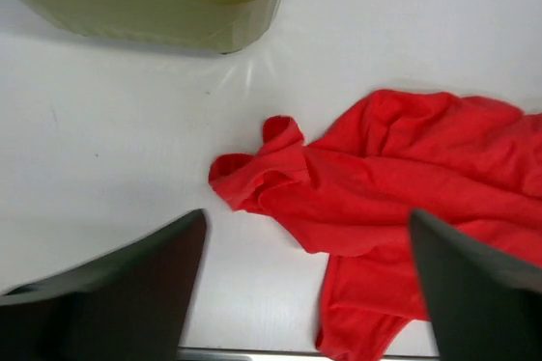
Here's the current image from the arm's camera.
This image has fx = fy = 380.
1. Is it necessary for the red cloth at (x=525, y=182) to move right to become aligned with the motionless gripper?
no
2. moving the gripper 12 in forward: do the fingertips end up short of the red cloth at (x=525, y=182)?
no
